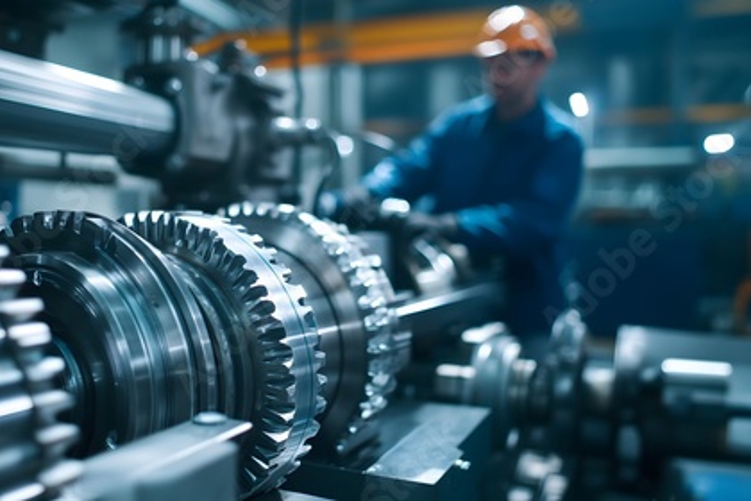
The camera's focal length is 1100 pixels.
Input: Give me the longest visible dimension of the blue jacket.
Output: 0.59 metres
Input: Based on this photo, what's the distance between the metal gear seen at 338,315 and the metal pipe seen at 54,106?
Output: 0.53 metres
Input: which is deeper the metal pipe seen at 54,106 or the large gear wheel seen at 253,333
Output: the metal pipe
Input: Which is the far one, the metal gear seen at 338,315 or the blue jacket?
Output: the blue jacket
